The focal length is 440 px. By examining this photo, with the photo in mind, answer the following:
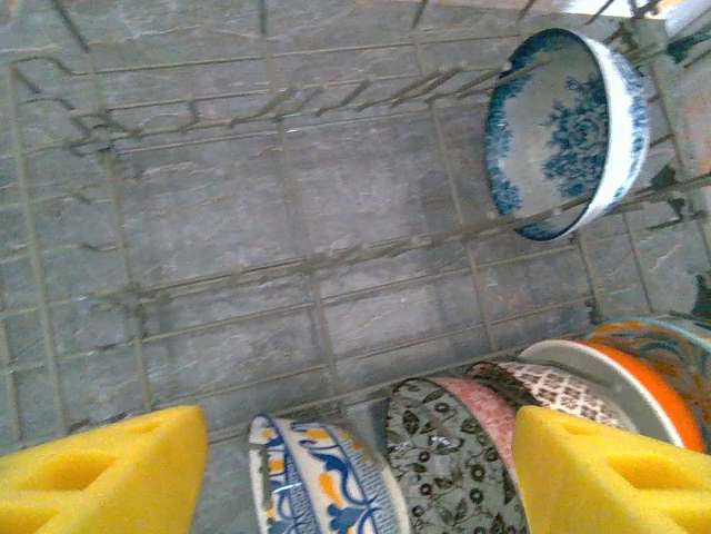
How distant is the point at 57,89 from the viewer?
0.299 m

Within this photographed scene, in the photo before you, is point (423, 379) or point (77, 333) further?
point (77, 333)

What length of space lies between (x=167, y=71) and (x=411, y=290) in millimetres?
242

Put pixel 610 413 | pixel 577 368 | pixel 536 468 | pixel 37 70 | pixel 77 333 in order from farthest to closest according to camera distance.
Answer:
pixel 37 70, pixel 77 333, pixel 577 368, pixel 610 413, pixel 536 468

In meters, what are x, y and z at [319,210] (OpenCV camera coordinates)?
(-0.030, -0.039, 0.322)

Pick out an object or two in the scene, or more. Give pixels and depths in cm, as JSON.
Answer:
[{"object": "dark floral bowl", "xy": [446, 456], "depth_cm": 28.3}, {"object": "orange bowl", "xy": [640, 385], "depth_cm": 21.2}, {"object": "dish rack", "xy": [300, 267], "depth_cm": 31.0}, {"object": "blue-and-orange bowl", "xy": [316, 473], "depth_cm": 18.2}, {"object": "blue-and-white bowl", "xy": [566, 134], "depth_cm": 28.3}, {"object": "brown patterned bowl", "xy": [550, 388], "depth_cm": 20.6}]

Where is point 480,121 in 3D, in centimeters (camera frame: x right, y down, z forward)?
(10.0, -11.8, 36.1)

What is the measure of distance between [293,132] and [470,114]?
148 mm

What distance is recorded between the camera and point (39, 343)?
27.2 cm

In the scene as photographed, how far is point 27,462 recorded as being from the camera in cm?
6.7

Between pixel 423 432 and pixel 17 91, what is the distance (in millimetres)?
357

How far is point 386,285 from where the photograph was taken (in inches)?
12.62

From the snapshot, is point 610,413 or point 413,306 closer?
point 610,413

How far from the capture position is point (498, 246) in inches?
13.58

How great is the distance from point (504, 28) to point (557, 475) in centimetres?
40.3

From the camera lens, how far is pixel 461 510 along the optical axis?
269 millimetres

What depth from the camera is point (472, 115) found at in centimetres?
36.0

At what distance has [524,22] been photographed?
38.6 centimetres
